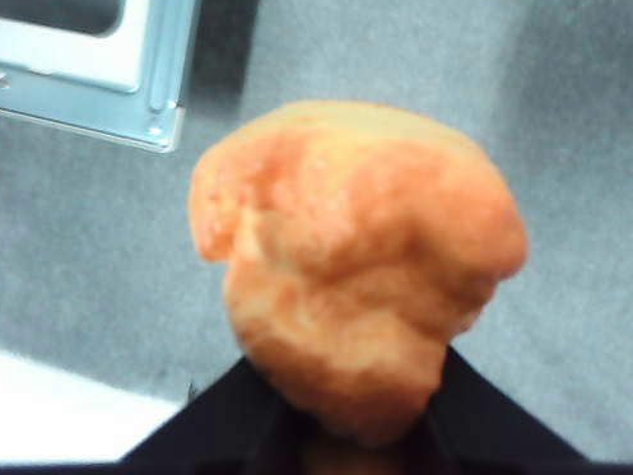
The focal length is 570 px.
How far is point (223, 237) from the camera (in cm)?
8.1
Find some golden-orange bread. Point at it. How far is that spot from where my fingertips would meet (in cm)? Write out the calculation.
Where the fingertips would meet: at (352, 305), depth ≈ 12.3 cm
Golden-orange bread: at (355, 260), depth ≈ 7.3 cm
Forward = object depth - fingertip depth = 7.3 - 12.3 = -5.0 cm
Right of the fingertips ≈ 0.0 cm
Down from the fingertips ≈ -1.8 cm
Straight-line distance = √(forward² + right² + down²) = √((-5.0)² + 0.0² + (-1.8)²) = 5.3 cm
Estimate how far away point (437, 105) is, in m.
0.257
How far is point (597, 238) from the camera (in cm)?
24.5
